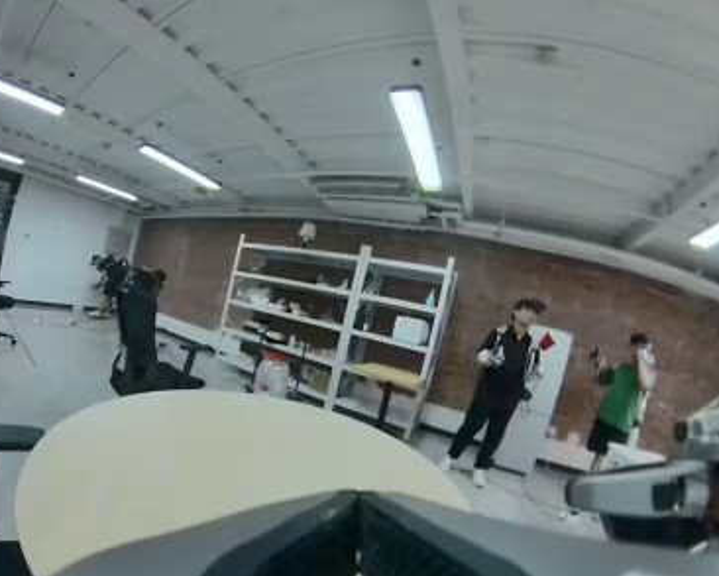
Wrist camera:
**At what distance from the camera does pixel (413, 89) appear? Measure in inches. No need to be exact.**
Maybe 64 in.

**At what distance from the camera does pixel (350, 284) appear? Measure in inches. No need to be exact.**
Maybe 139 in.

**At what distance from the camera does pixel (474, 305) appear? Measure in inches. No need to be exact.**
Maybe 133 in.

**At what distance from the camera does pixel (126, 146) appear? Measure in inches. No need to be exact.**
Maybe 125 in.

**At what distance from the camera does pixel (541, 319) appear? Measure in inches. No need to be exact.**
Maybe 122 in.

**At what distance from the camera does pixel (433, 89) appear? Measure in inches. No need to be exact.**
Maybe 78 in.

